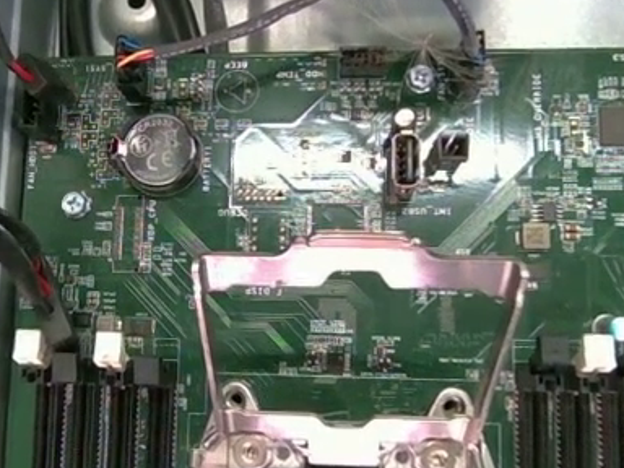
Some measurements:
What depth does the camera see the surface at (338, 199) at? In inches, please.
6.9
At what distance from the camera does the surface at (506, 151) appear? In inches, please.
7.0
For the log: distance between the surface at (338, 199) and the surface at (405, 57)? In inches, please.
1.7
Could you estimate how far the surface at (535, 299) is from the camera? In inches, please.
6.7
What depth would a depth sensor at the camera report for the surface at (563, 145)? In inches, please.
7.0
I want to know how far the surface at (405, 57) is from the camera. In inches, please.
7.1
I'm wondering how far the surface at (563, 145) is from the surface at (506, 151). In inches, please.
0.6
